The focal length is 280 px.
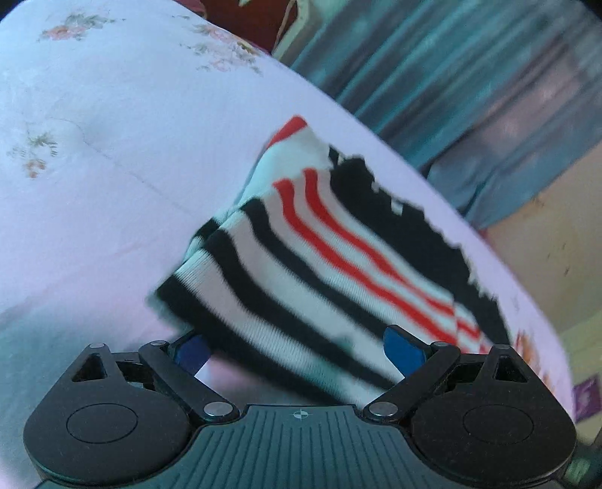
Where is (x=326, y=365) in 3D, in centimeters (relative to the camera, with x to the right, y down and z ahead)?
(1.4, 5.9, 15.1)

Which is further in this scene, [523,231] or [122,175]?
[523,231]

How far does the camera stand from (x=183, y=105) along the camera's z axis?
20.4 centimetres

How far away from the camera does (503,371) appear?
0.07 metres

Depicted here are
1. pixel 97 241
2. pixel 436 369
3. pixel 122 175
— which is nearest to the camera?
pixel 436 369

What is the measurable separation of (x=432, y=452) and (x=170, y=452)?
0.05 meters

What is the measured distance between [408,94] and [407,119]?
13.8 centimetres

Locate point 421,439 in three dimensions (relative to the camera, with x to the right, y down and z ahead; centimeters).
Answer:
(2.6, 3.9, 4.8)

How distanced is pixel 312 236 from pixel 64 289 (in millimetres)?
157

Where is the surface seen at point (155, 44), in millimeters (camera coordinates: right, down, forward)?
(-180, -265, 235)

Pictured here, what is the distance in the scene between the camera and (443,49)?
95.4cm

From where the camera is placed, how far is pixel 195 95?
0.22 m

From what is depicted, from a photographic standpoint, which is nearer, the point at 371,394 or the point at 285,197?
the point at 371,394

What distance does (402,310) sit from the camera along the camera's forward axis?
0.21 meters

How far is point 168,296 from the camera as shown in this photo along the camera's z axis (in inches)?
4.64

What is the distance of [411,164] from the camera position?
4.452ft

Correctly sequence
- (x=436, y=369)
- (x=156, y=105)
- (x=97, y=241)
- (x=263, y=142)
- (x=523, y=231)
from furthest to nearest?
(x=523, y=231)
(x=263, y=142)
(x=156, y=105)
(x=97, y=241)
(x=436, y=369)

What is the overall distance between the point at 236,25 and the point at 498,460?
173.0 centimetres

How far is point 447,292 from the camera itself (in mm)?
279

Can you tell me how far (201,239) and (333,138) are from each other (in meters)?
0.25

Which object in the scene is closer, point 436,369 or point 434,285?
point 436,369

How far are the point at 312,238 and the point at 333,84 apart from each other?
136.7cm

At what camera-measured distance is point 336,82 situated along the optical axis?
4.020 ft
